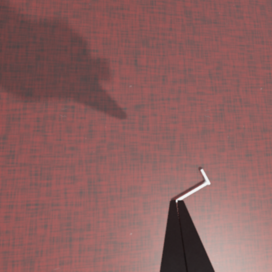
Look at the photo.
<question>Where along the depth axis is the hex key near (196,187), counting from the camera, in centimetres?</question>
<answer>25.3 centimetres</answer>
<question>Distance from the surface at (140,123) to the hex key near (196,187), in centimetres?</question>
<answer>11.7 centimetres</answer>
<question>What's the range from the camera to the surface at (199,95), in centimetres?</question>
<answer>27.5 centimetres</answer>
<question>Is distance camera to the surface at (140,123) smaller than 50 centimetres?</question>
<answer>yes</answer>
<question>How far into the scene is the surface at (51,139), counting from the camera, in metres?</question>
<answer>0.274 metres</answer>
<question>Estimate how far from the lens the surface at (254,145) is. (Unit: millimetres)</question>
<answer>261 millimetres</answer>
